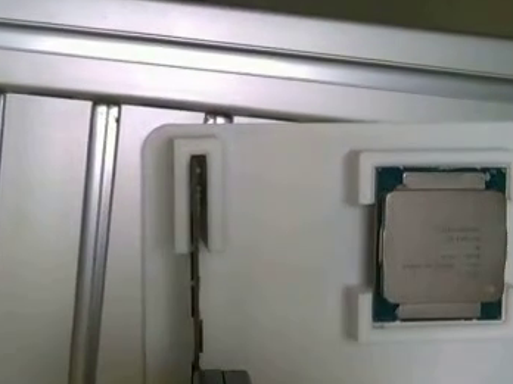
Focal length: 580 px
Depth reading at the square silver processor chip at column 444, row 234? Roughly is fine. Write numbers in words. Nineteen centimetres
Could a parallel gripper set to 6 centimetres close around the square silver processor chip at column 444, row 234? Yep
